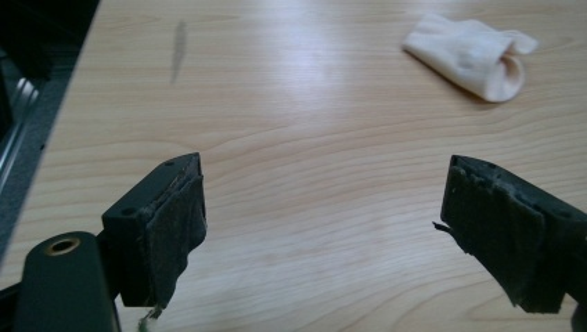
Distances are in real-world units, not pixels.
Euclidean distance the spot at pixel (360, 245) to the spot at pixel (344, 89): 12.6cm
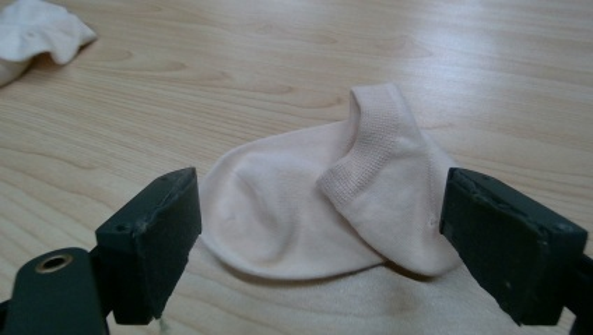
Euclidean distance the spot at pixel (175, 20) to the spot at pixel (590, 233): 30.7cm
